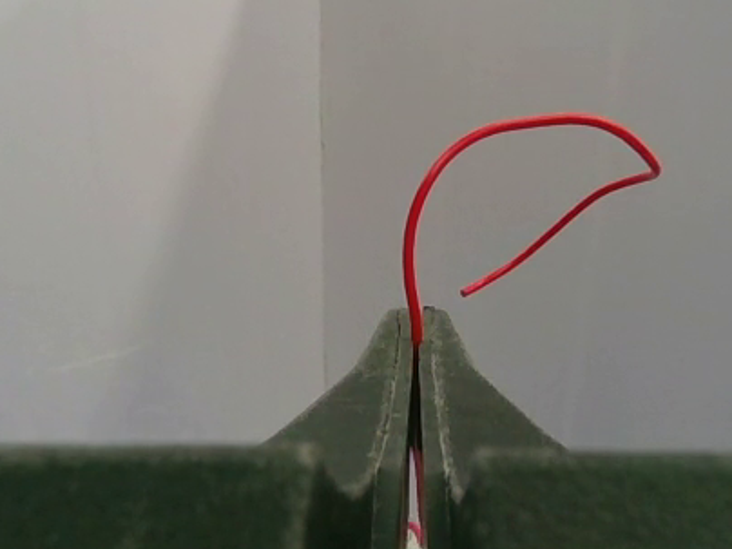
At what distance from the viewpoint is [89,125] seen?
27.88 inches

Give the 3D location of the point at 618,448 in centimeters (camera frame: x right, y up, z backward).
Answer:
(27.1, -18.6, -75.2)

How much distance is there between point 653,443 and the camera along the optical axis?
720 millimetres

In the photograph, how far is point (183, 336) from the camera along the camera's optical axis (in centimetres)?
86.0

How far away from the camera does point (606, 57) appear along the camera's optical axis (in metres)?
0.650

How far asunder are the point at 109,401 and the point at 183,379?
9.2cm

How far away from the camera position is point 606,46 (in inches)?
25.46

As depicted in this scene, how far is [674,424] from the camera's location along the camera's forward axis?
0.699m

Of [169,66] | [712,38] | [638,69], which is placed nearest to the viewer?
[712,38]

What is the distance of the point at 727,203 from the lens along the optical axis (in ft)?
1.985

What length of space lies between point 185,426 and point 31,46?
0.473 metres

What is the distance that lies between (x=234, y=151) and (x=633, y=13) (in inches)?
18.14

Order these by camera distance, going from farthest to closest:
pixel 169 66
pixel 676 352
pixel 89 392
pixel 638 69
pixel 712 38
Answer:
pixel 89 392
pixel 169 66
pixel 676 352
pixel 638 69
pixel 712 38

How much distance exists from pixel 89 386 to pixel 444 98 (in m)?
0.498

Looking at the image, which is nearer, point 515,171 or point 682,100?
point 682,100

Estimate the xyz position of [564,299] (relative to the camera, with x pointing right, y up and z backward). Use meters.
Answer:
(0.213, -0.027, -0.751)

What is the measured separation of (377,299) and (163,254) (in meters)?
0.283

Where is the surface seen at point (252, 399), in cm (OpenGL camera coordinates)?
(-14.8, -16.4, -97.1)

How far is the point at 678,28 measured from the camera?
596 millimetres

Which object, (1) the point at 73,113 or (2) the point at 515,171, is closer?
(1) the point at 73,113

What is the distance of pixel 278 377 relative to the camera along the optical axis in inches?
39.21

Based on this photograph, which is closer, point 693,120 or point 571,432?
point 693,120

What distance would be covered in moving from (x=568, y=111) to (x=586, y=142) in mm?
37
